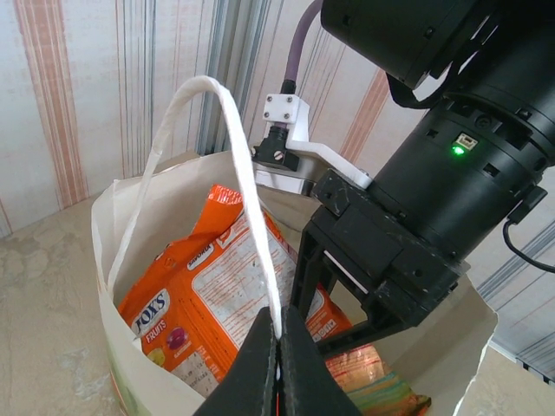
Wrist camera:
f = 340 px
Prompt: Is the spot at pixel <503, 365> nearer the camera than the spot at pixel <446, 27> is?
a. Yes b. No
Response: b.

Prompt: Seen from the camera, which is farther off, the spot at pixel <501, 208> or the spot at pixel <62, 390>?
a. the spot at pixel <62, 390> b. the spot at pixel <501, 208>
Response: a.

Prompt: So which is further, the spot at pixel <100, 355> or the spot at pixel <313, 48>?
a. the spot at pixel <313, 48> b. the spot at pixel <100, 355>
Response: a.

Prompt: What's the distance from my viewpoint to the spot at pixel <226, 55>?
a. 0.573 m b. 0.063 m c. 0.131 m d. 0.274 m
Response: a.

Prompt: I want to know how far the spot at pixel <62, 390> is from the spot at pixel <313, 48>.
a. 0.181 m b. 0.910 m c. 0.531 m d. 0.310 m
Response: c.

